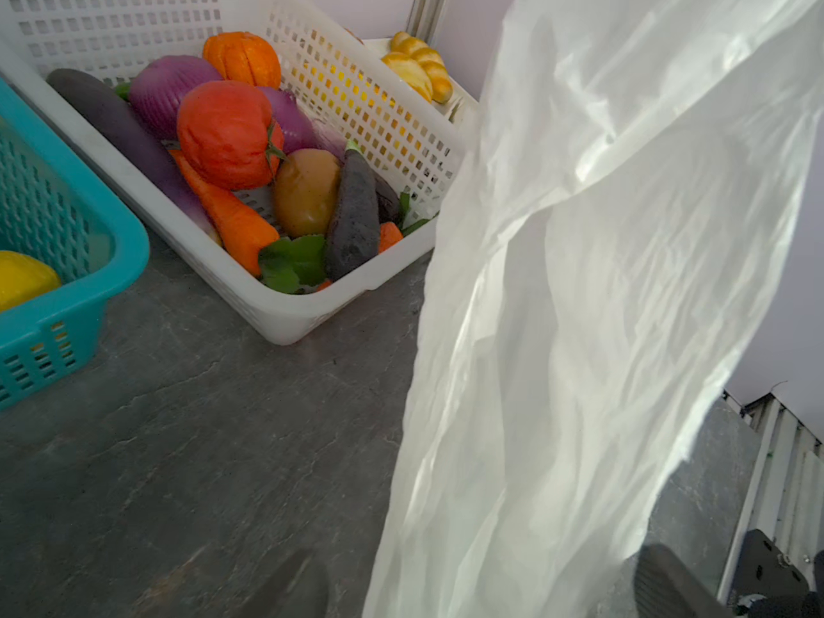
Input: To swap the places of the dark eggplant seen at [352, 216] and the red tomato seen at [227, 133], which way in the image must the red tomato seen at [227, 133] move, right or left?
Output: right
Input: In a copy of this image mirrored top-to-bottom, is the red tomato seen at [227, 133] to the right or left of the dark eggplant seen at [352, 216]?
Output: left
